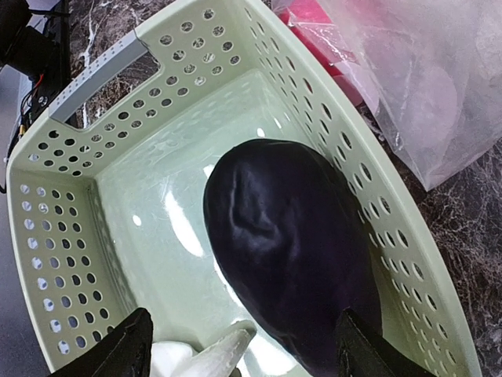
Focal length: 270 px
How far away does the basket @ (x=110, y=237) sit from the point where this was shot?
0.203m
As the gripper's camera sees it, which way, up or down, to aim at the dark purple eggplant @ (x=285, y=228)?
Up
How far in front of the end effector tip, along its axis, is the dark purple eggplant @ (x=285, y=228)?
0.021m
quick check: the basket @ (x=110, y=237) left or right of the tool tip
Left
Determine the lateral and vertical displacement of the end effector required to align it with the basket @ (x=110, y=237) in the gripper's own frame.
Left: 0.111m; down: 0.037m
